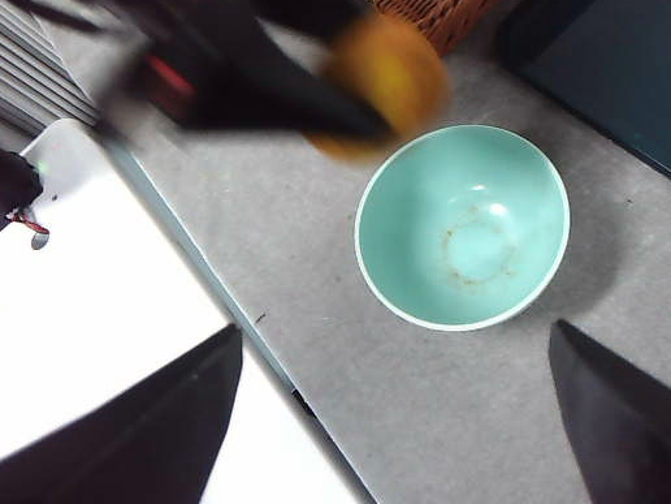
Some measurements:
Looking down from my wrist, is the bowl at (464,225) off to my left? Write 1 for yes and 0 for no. 0
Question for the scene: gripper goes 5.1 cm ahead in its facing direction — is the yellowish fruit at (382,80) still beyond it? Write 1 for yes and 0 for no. 1
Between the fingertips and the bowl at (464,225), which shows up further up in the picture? The bowl at (464,225) is further up in the picture.
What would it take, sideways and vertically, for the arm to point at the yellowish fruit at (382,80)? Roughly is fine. 1 cm left and 4 cm up, then it's aligned.
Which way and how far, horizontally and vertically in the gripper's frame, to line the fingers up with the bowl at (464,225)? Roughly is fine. To line the gripper up with the bowl at (464,225) in its own frame, it should move 4 cm right and 8 cm down.
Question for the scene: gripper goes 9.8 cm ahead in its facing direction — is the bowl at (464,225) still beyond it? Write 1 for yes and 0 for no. 1
